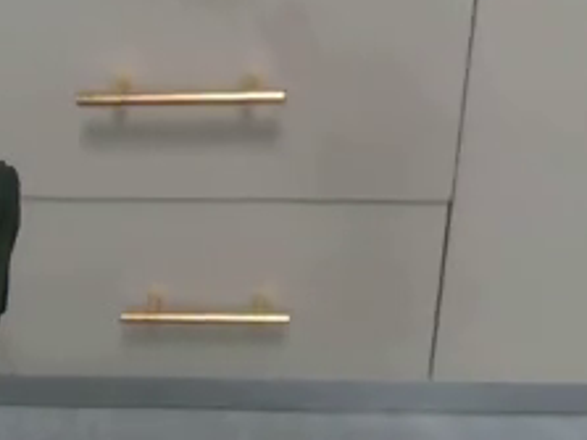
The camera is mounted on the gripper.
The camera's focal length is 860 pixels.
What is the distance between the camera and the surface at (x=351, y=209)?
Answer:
approximately 0.725 meters
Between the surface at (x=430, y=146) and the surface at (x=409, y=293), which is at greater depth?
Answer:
the surface at (x=409, y=293)
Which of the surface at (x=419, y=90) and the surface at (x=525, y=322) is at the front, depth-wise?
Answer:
the surface at (x=419, y=90)
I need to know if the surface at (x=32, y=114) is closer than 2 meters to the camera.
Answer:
yes
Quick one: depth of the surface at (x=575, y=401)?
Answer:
approximately 0.889 meters
